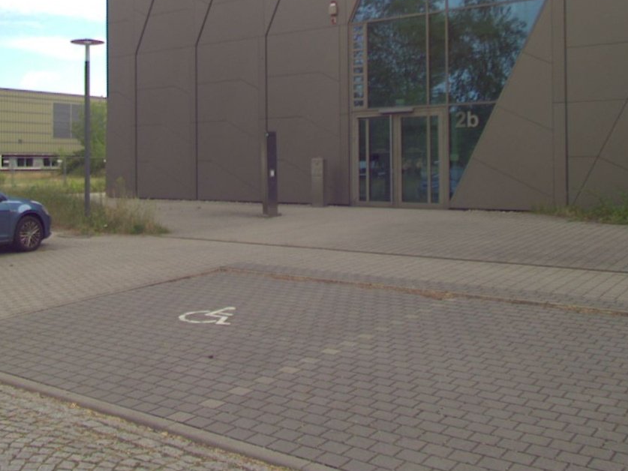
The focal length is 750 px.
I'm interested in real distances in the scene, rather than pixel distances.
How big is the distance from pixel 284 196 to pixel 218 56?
16.0 feet

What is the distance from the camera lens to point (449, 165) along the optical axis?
19.3m

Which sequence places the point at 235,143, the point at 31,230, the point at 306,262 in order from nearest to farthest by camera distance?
1. the point at 306,262
2. the point at 31,230
3. the point at 235,143

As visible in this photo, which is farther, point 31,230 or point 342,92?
point 342,92

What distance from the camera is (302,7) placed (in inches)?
833

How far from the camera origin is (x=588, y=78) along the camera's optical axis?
17576 mm

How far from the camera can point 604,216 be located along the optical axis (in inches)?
662

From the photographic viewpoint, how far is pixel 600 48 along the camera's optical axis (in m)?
17.4

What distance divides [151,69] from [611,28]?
1385cm

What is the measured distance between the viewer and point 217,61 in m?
22.9

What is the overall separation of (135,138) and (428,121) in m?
10.4

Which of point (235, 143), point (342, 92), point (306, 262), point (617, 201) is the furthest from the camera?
point (235, 143)

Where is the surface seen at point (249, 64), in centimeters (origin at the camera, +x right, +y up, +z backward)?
(-193, 498, -2217)

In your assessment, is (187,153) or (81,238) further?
(187,153)

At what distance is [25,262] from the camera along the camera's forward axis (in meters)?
11.3

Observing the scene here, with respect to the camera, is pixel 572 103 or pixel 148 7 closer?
pixel 572 103

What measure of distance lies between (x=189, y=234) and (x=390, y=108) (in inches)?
293

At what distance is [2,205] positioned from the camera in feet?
39.6

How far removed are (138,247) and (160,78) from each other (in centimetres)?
1259

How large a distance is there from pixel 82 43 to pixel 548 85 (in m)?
10.7

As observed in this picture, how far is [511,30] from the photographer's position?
146 ft

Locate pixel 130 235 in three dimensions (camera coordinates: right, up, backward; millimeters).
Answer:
(-3667, -36, -14712)

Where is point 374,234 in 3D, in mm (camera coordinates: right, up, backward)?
(1093, 38, -14499)
